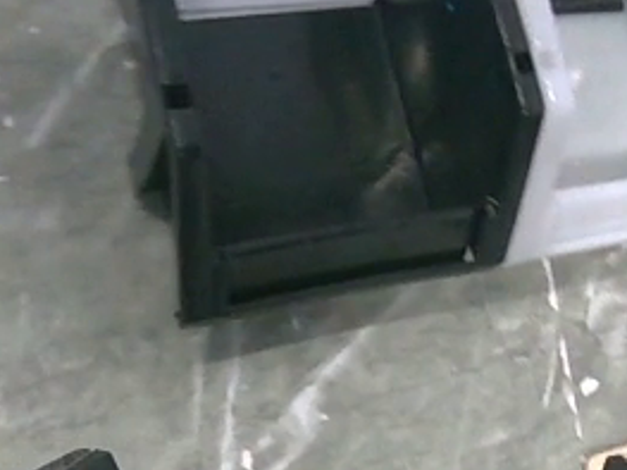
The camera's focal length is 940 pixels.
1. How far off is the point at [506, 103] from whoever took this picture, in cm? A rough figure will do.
31 cm.
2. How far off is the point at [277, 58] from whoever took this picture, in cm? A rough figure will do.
36 cm.
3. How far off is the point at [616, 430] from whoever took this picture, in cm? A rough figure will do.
37 cm.
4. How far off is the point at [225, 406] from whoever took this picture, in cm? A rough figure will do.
33 cm.
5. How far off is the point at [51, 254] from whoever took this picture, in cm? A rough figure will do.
32 cm.
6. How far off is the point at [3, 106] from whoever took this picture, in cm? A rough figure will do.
33 cm.
